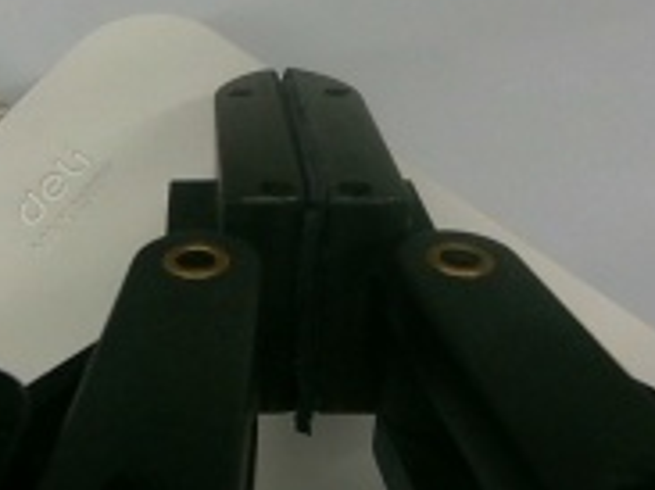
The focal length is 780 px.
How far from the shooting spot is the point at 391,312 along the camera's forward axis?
82mm

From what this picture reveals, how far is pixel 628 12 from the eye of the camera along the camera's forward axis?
150mm

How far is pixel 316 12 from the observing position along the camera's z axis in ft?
0.493

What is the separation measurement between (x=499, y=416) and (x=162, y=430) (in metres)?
0.025

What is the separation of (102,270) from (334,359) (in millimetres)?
31

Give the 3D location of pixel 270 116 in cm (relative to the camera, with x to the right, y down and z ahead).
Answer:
(-0.8, -1.7, 10.0)

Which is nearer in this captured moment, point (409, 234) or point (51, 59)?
point (409, 234)

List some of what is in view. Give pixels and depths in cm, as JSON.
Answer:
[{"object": "white power strip", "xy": [62, 194], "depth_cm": 9.9}]

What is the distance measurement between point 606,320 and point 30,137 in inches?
3.19

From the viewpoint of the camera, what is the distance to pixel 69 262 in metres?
0.096

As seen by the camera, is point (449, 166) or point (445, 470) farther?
point (449, 166)

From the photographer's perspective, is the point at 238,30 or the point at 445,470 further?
the point at 238,30

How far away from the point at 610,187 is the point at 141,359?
0.102 meters

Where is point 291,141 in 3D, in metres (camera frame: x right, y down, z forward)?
(-0.005, -0.013, 0.095)

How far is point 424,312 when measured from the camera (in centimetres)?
7.4

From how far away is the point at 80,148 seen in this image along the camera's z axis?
0.105m

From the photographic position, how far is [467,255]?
0.082 m

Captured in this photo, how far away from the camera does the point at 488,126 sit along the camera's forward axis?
14.4 centimetres
